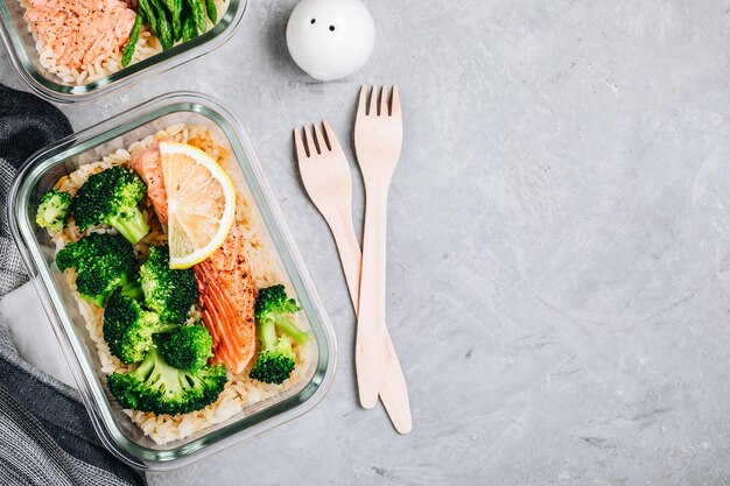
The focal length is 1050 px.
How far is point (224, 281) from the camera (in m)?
0.504
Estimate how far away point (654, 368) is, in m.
0.565
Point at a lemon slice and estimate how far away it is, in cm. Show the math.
Location: (195, 203)
Opposite edges: (190, 146), (201, 261)
Apparent size = √((201 - 190)² + (261 - 146)²) = 116 px
Actual size ≈ 5.5 cm
Distance = focal length · actual size / apparent size = 1050 · 5.5 / 116 = 49.8 cm
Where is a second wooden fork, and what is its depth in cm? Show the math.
Location: (338, 218)
Opposite edges: (308, 127), (406, 432)
Apparent size = √((406 - 308)² + (432 - 127)²) = 320 px
Actual size ≈ 16.6 cm
Distance = focal length · actual size / apparent size = 1050 · 16.6 / 320 = 54.5 cm
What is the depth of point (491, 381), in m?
0.559
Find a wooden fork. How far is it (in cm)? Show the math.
Location: (373, 273)
Opposite edges: (369, 406), (383, 86)
Apparent size = √((383 - 369)² + (406 - 86)²) = 320 px
Actual size ≈ 16.5 cm
Distance = focal length · actual size / apparent size = 1050 · 16.5 / 320 = 54.1 cm
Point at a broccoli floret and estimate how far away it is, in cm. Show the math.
Location: (167, 386)
Opposite edges: (109, 386), (224, 386)
Apparent size = 224 - 109 = 115 px
Actual size ≈ 5.6 cm
Distance = focal length · actual size / apparent size = 1050 · 5.6 / 115 = 51.1 cm
